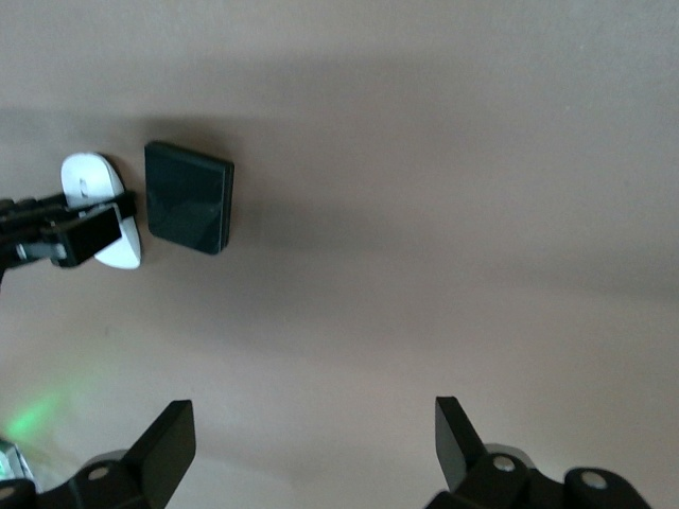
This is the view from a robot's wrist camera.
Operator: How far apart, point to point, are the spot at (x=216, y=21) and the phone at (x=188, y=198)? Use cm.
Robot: Estimated: 13.2 centimeters.
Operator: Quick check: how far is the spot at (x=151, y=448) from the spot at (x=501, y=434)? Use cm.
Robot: Estimated: 34.6 centimeters.
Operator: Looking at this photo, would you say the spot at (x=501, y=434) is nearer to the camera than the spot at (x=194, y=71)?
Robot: no
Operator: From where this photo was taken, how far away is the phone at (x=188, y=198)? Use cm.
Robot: Its depth is about 33.1 centimeters.
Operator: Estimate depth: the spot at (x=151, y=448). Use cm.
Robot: About 11.6 centimeters from the camera.
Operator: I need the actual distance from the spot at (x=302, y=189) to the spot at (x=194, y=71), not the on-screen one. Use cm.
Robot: They're about 11.5 centimeters apart.
